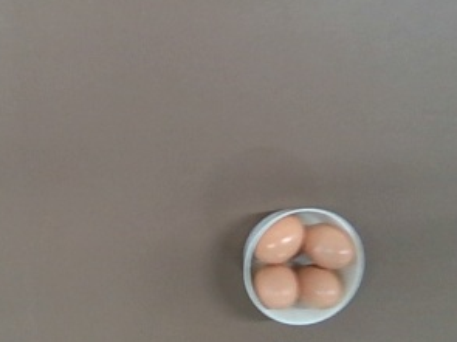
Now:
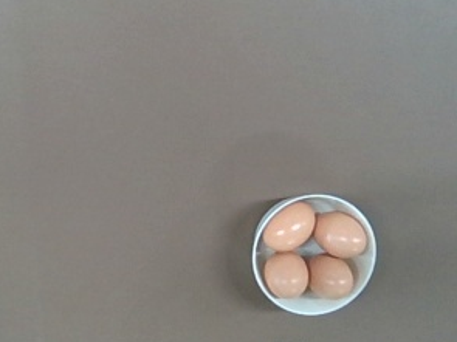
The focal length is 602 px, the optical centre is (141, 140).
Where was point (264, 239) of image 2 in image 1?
[255, 252]
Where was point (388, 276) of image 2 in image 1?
[374, 286]
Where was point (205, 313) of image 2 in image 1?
[197, 325]
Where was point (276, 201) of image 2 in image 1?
[267, 215]
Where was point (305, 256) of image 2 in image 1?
[295, 267]
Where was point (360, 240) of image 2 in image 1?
[347, 252]
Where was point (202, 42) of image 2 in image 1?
[195, 59]
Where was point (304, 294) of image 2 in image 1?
[294, 305]
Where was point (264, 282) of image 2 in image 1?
[255, 293]
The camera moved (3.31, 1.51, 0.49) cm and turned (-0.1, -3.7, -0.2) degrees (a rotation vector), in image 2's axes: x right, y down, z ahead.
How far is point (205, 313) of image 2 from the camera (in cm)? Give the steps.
Same point in image 1: (197, 325)
Lens distortion: small
Without the rotation = (197, 325) rotated by (0.1, 3.7, 0.2) degrees = (236, 326)
Parallax in x = 236 - 205 = 31 px
Pixels from centre = 236 - 141 = 95 px
Depth = (focal length × move right - pixels from centre × move ahead) / parallax = (602 × 3.31 - 95 × 0.49) / 31 = (1992.62 - 46.55) / 31 = 1946.07 / 31 = 62.8 cm
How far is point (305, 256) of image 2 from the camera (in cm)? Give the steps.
Same point in image 1: (295, 267)
Lens distortion: small
Without the rotation = (295, 267) rotated by (0.1, 3.7, 0.2) degrees = (337, 269)
Parallax in x = 337 - 305 = 32 px
Pixels from centre = 337 - 141 = 196 px
Depth = (focal length × move right - pixels from centre × move ahead) / parallax = (602 × 3.31 - 196 × 0.49) / 32 = (1992.62 - 96.04) / 32 = 1896.58 / 32 = 59.3 cm
